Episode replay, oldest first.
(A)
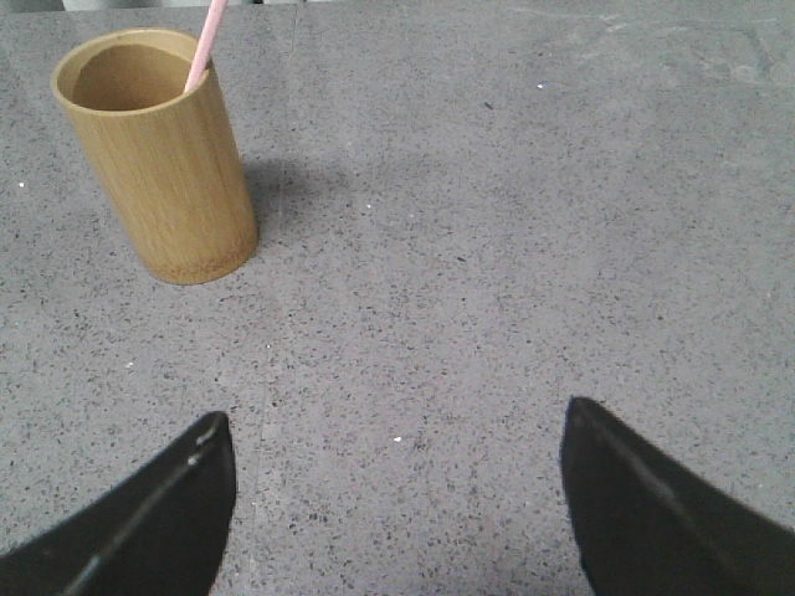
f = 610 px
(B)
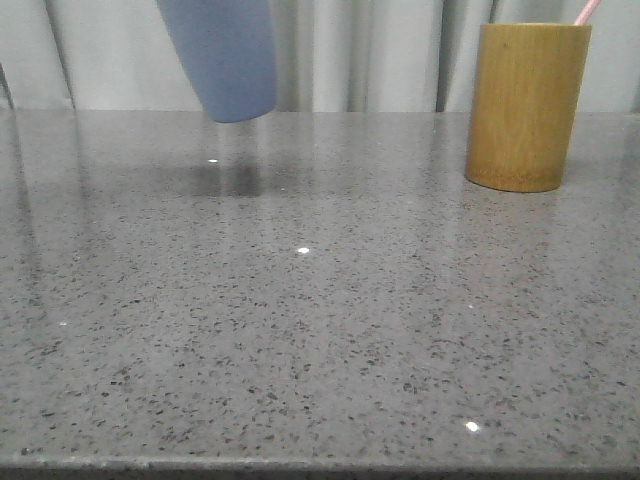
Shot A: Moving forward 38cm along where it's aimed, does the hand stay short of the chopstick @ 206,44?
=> Nope
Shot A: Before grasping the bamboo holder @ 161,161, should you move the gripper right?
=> Nope
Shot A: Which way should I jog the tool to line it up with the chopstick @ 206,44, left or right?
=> Left
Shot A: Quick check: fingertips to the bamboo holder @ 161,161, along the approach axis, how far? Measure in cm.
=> Approx. 21cm
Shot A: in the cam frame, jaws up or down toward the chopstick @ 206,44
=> Up
